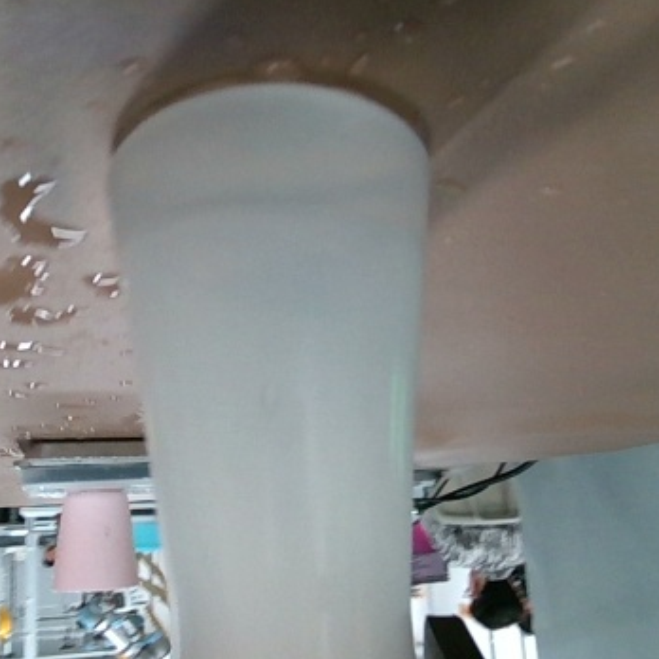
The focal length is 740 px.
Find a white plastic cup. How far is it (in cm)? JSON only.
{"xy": [267, 203], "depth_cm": 13.9}
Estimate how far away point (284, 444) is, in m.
0.136
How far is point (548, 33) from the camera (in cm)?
12.5
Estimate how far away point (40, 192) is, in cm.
17.4
